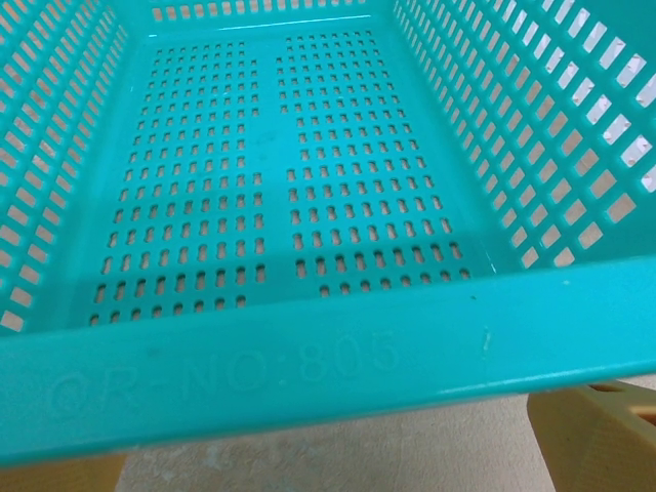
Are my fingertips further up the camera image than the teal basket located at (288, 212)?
No.
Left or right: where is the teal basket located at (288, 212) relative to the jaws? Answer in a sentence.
To reach the teal basket located at (288, 212), the hand has to go left.
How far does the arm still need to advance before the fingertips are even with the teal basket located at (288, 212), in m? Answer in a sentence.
The gripper's remaining advance to be level with the teal basket located at (288, 212) is 0.121 metres.
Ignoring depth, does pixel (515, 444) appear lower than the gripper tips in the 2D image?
Yes.
